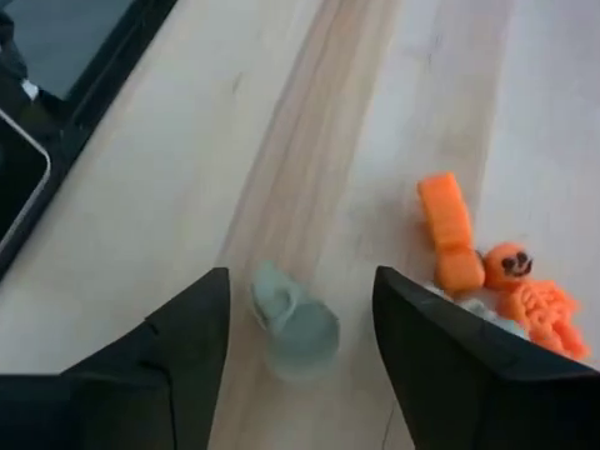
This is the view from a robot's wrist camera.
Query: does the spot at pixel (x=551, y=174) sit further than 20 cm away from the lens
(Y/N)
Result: N
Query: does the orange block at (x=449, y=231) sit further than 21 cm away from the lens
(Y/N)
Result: N
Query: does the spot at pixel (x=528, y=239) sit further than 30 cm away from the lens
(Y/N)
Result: N
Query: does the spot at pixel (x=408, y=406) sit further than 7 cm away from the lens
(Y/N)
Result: Y
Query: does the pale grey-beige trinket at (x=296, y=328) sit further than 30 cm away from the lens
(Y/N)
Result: N
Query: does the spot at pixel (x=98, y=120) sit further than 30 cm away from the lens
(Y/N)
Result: N
